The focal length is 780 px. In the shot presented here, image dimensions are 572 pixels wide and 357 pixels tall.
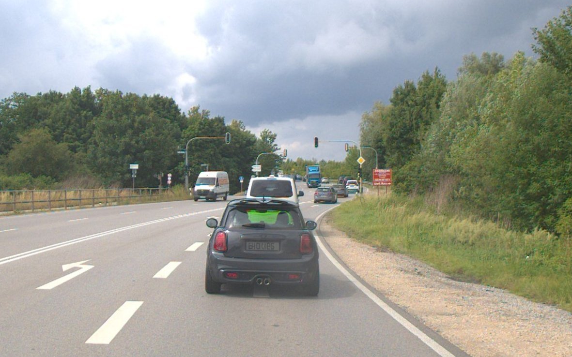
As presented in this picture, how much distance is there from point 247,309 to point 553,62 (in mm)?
11748

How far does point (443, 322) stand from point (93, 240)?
1461 centimetres

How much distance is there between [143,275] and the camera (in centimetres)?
1397

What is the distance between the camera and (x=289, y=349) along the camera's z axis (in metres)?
7.83

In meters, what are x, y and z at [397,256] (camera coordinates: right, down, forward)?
(2.86, 1.91, 20.30)

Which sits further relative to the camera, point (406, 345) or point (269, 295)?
point (269, 295)

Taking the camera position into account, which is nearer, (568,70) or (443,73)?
(568,70)

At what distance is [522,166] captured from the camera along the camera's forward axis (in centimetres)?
2737

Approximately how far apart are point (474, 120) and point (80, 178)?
41780mm

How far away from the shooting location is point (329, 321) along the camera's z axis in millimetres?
9573

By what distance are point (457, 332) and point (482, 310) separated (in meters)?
2.11

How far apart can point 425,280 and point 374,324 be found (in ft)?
19.3

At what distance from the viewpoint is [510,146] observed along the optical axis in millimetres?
27627

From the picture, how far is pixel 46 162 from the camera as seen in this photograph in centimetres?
7010

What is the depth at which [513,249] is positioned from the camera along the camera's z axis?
755 inches

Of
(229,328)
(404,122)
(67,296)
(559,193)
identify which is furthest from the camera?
(404,122)

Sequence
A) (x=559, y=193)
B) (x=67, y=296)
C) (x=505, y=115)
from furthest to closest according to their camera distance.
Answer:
(x=505, y=115) → (x=559, y=193) → (x=67, y=296)

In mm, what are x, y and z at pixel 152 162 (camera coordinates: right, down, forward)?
(-13595, -1569, 78811)

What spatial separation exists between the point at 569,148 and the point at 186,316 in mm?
19460

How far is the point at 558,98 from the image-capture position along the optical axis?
26684 millimetres

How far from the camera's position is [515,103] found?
28.4m

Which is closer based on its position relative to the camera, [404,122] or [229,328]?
[229,328]

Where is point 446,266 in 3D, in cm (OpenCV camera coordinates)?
(390, 204, 1938)
